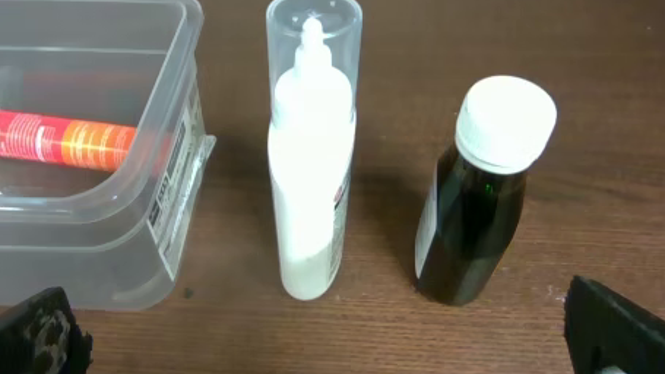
Input: Could you tell me whether the dark green bottle would fit into a gap 2 centimetres wide?
Output: No.
Input: What's the distance to the container at (3, 230) from the camera position?
Output: 16.5 centimetres.
